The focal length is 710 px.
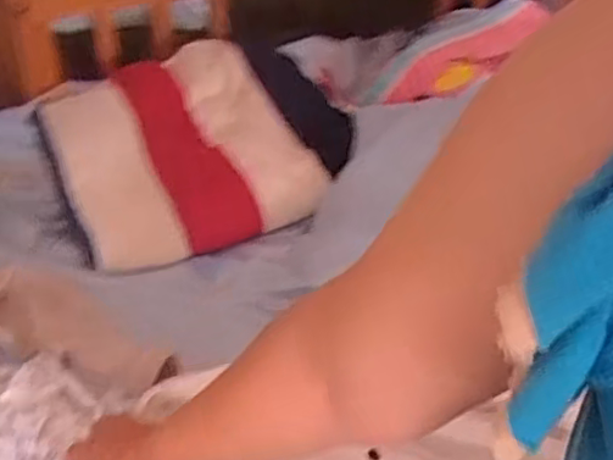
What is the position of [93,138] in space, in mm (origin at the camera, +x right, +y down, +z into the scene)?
(-290, -121, 969)

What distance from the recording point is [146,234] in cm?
91.3

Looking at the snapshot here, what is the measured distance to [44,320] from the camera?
0.77 metres

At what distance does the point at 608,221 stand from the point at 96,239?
0.78 metres

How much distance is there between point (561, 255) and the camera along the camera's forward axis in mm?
204

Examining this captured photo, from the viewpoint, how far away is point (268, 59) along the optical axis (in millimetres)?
1203

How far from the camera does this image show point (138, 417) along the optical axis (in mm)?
652

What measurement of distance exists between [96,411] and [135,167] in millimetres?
386

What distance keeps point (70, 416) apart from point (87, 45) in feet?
3.41

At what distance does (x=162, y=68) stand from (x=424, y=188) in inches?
36.19

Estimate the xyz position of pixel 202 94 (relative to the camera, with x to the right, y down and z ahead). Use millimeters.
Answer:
(-160, -199, 1108)

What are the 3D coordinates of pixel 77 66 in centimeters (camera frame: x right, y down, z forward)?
(-50.3, -34.9, 158.2)

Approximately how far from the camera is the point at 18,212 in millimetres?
936

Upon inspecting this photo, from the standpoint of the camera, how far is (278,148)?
3.314ft

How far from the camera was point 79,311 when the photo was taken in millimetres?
790

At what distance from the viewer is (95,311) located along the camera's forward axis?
79.5 centimetres
